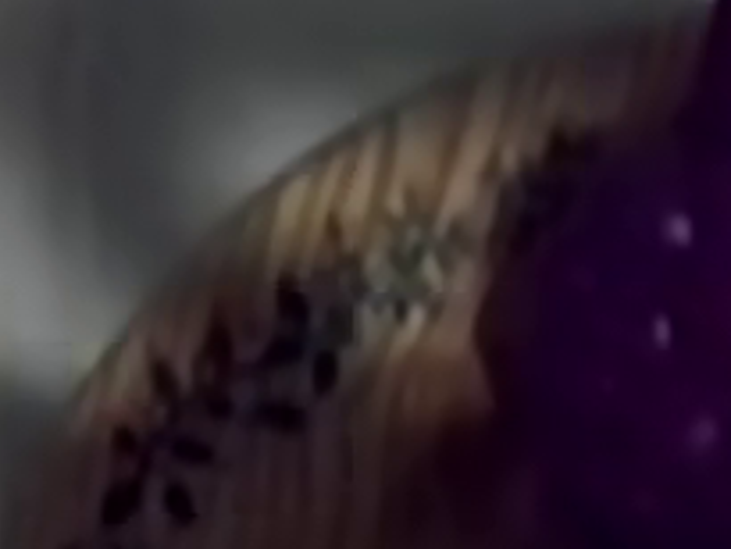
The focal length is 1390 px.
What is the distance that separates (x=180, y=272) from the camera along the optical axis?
0.267 m

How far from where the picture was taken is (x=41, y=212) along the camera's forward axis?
10.81 inches

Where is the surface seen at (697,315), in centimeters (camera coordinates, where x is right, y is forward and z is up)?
(5.5, 22.5, -0.7)

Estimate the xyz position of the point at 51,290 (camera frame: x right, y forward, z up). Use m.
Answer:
(-0.064, 0.275, -0.003)

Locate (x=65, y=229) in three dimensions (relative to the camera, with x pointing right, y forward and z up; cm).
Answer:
(-6.1, 27.4, 0.9)

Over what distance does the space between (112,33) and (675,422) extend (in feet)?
0.444

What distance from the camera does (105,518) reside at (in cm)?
26.2

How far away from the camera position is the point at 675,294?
226 mm

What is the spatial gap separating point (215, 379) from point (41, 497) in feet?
0.144

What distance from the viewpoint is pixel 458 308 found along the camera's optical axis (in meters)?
0.261

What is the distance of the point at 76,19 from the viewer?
0.274m

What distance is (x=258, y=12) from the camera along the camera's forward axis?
27.1 cm

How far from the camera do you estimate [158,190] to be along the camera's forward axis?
27.2cm

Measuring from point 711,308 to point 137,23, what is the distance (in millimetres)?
128

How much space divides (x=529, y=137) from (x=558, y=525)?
0.073 meters

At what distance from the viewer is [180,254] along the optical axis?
0.271 m

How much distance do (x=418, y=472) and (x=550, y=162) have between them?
0.064 m
